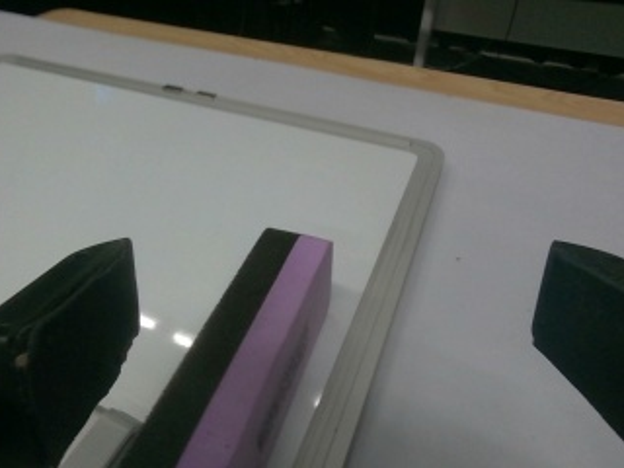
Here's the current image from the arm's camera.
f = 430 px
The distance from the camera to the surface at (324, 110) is 14.2 inches.
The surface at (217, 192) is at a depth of 10.7 inches.
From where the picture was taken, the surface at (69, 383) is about 2.5 inches away.
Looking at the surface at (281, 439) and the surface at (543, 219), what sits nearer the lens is the surface at (281, 439).
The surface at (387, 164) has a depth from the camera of 11.6 inches.
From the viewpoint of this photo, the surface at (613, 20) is 53.4 inches away.
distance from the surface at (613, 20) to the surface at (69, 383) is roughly 69.3 inches
